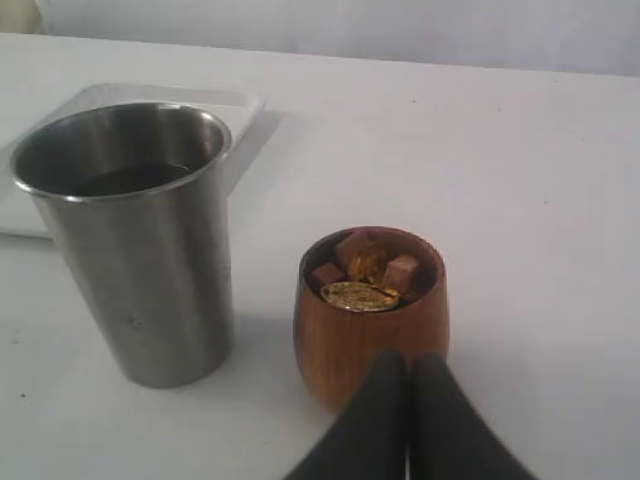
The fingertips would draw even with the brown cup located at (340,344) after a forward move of 14 cm.
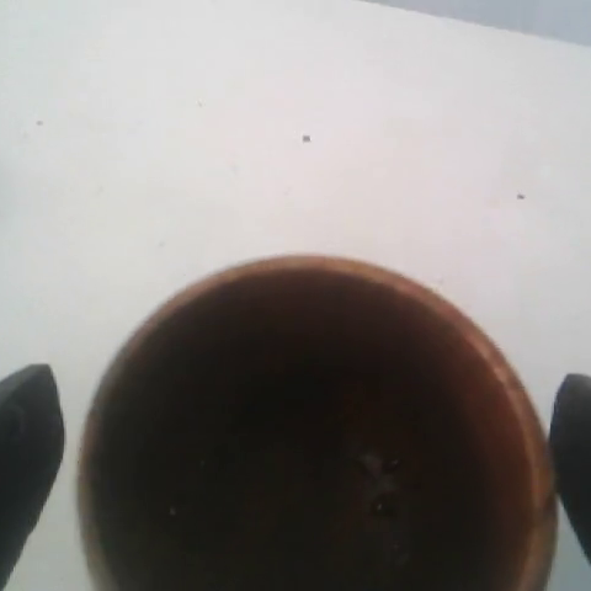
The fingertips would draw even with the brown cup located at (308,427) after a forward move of 3 cm.
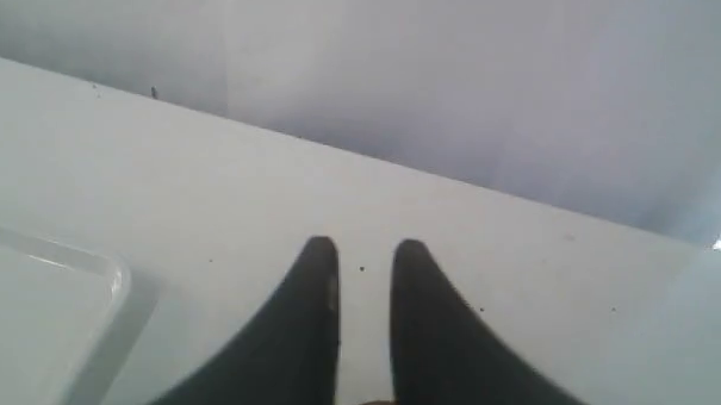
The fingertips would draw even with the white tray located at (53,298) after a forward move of 21 cm.
